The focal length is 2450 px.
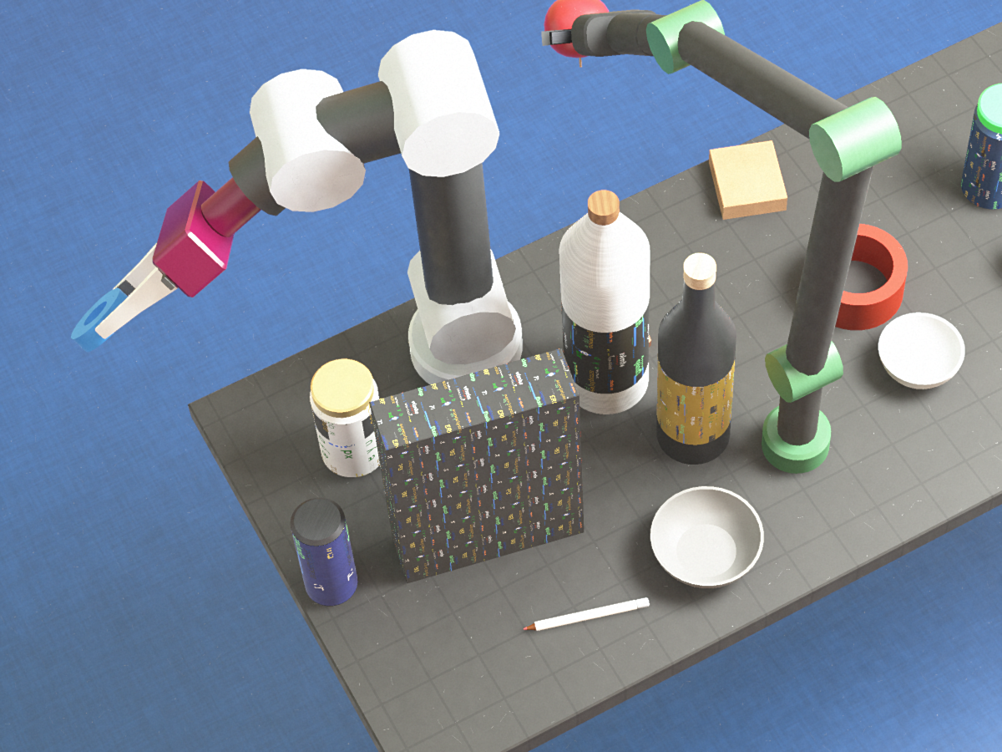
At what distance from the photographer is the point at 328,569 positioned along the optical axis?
238.5cm

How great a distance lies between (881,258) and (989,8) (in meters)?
1.402

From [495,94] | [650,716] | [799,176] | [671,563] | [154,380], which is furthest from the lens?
[495,94]

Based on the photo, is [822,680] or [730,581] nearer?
[730,581]

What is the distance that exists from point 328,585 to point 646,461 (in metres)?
0.359

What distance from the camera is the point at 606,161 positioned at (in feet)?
12.359

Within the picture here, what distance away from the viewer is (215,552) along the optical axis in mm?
3432

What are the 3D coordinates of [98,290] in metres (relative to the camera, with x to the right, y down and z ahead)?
(-0.604, -0.128, 3.681)

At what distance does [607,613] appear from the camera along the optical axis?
7.967ft

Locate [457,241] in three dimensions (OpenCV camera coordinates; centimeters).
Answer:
(-4.3, -13.1, 238.6)

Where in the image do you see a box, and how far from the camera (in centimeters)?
[481, 464], 231.5 centimeters

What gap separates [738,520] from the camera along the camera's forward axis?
246.9 cm

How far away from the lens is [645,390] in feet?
8.442

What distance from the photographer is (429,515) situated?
236.5cm

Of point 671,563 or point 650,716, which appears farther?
point 650,716

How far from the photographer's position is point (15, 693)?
3.330m

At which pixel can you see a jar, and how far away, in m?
(345, 417), 2.432 m

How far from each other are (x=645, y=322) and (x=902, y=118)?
18.95 inches

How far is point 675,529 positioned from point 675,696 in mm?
856
